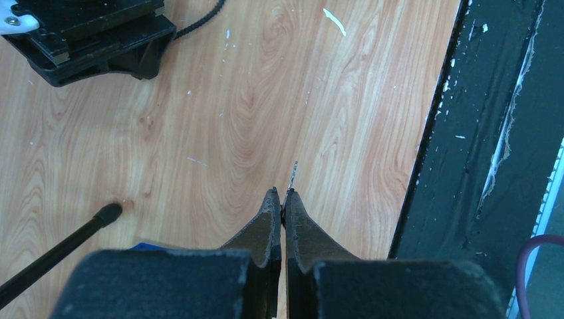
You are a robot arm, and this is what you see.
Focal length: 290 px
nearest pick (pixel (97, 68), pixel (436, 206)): Pixel (97, 68).
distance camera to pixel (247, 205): 29.6 centimetres.
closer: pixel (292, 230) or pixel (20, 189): Pixel (292, 230).
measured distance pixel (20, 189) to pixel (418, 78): 43.6 centimetres.
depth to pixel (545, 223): 27.4 centimetres.
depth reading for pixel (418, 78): 27.7 centimetres.
